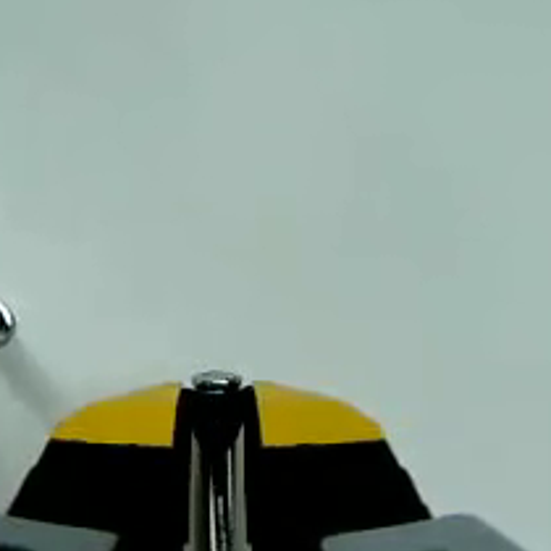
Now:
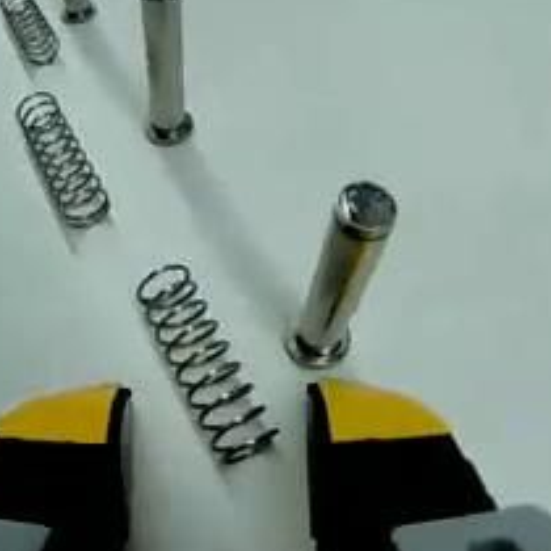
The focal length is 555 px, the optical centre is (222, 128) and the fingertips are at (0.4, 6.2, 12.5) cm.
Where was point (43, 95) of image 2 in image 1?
out of view
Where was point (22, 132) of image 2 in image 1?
out of view
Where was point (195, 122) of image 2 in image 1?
[11, 317]
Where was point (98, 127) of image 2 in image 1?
out of view
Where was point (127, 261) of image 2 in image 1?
out of view
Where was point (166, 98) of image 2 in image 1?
out of view
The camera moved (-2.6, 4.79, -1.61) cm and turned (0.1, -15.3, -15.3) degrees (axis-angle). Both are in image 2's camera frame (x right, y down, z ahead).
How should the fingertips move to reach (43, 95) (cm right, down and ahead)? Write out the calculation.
Same point in image 1: out of view, so can't triangulate
Depth by eye ≈ 18.4 cm
Right of the camera ≈ -6.2 cm
Down from the camera ≈ -1.1 cm
From the fingertips = (right, down, depth) - fingertips = (-6.2, -1.1, 18.4) - (0.4, 6.2, 12.5) = (-6.6, -7.3, 5.9) cm
Between the fingers? no
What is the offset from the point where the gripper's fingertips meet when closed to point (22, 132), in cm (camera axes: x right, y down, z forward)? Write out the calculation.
Same point in image 1: out of view, so can't triangulate
Depth by eye ≈ 18.9 cm
Right of the camera ≈ -7.1 cm
Down from the camera ≈ 0.1 cm
From the fingertips = (right, down, depth) - fingertips = (-7.1, 0.1, 18.9) - (0.4, 6.2, 12.5) = (-7.5, -6.1, 6.4) cm
Between the fingers? no
